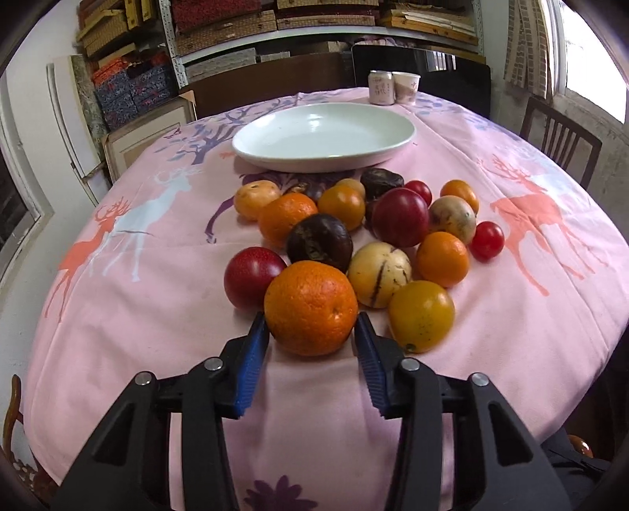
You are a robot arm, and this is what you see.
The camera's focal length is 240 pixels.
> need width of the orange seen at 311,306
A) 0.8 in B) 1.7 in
B) 1.7 in
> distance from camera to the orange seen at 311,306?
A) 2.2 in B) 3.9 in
B) 3.9 in
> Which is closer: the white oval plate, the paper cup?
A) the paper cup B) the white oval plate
B) the white oval plate
